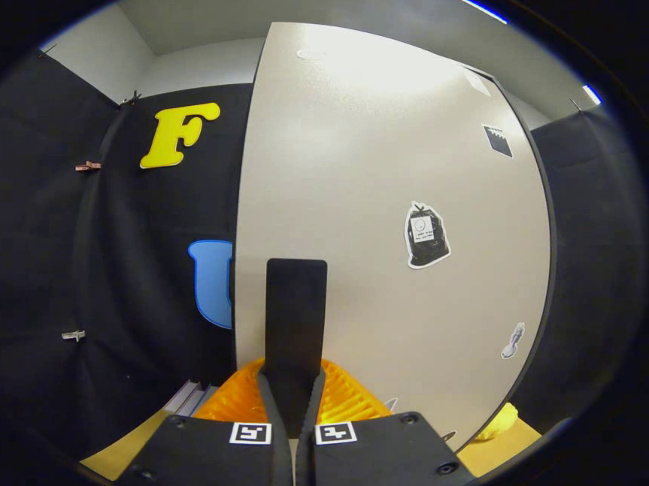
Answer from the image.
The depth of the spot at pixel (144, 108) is 62.4 centimetres.
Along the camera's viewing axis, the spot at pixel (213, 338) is 58.7 centimetres out.
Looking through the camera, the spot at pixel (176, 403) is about 26.3 centimetres away.
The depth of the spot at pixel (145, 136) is 61.6 centimetres.
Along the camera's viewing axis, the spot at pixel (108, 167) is 58.5 centimetres out.
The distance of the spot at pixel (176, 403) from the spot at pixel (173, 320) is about 37.0 centimetres.
